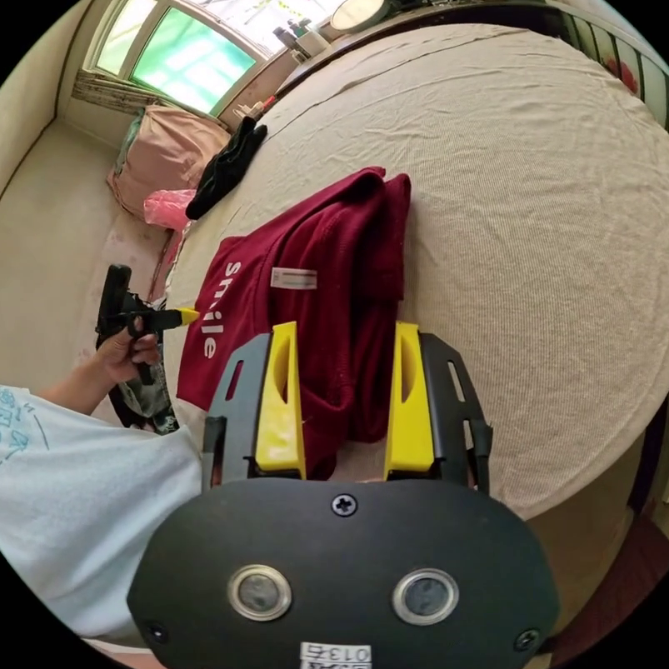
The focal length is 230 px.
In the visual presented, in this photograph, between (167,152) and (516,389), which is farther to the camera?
(167,152)

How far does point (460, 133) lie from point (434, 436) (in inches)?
10.30

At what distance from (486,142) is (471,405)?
22.6 cm

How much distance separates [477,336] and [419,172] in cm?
16.0

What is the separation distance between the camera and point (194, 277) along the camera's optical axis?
49.3cm

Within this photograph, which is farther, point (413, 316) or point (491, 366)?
point (413, 316)

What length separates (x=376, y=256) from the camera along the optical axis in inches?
5.94

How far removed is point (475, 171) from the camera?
0.143m

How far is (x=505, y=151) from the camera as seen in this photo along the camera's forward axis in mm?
127

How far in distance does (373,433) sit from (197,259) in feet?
1.935

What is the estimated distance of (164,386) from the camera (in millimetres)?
549

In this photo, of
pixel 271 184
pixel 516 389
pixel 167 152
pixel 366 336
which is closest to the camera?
pixel 516 389

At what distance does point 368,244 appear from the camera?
155 mm

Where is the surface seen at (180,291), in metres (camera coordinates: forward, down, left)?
(0.552, -0.115, 0.422)

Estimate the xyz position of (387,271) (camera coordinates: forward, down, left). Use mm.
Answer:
(147, -41, -35)

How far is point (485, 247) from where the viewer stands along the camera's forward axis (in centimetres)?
13.2

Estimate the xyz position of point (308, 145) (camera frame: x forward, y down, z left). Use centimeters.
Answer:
(32.1, -32.4, 4.7)

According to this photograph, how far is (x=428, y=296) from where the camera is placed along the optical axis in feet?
0.497

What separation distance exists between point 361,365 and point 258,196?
1.298ft

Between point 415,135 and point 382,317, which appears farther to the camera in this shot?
point 415,135

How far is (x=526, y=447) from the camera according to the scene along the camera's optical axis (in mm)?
94

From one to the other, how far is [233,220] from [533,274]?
0.498m

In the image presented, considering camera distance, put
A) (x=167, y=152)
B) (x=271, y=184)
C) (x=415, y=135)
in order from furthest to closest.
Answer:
(x=167, y=152) → (x=271, y=184) → (x=415, y=135)
